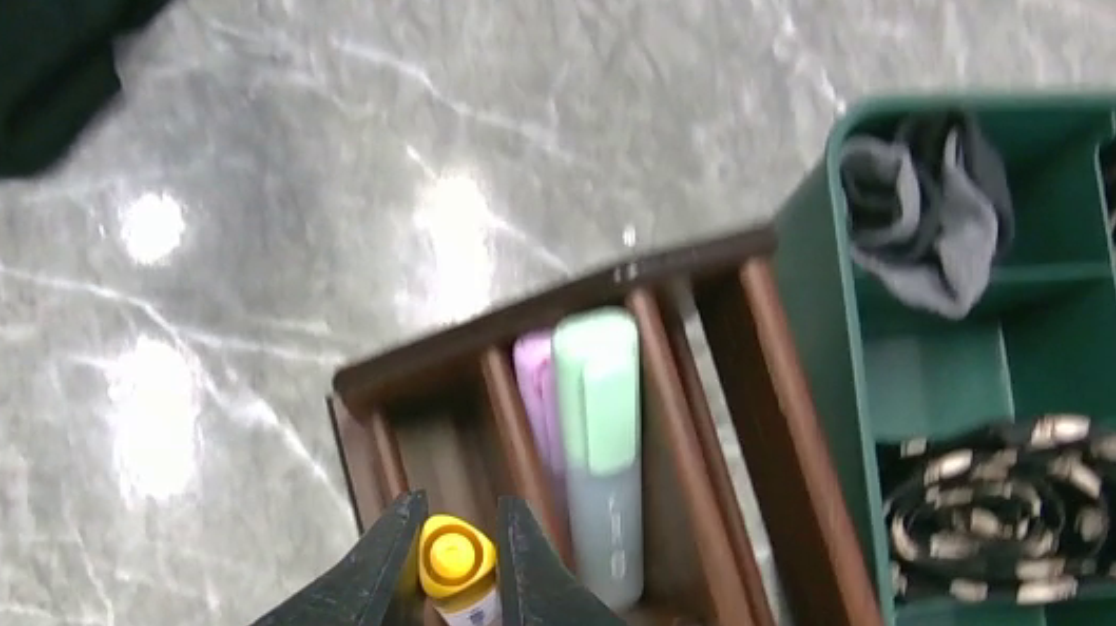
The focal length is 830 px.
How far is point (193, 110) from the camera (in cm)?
36.4
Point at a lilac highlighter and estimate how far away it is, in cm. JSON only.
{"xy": [532, 353], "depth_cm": 24.0}
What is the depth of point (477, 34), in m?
0.38
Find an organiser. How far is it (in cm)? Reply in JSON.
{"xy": [1053, 340], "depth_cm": 34.4}
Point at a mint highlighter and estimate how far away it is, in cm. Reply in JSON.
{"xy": [593, 342], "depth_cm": 21.7}
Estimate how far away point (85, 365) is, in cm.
34.6
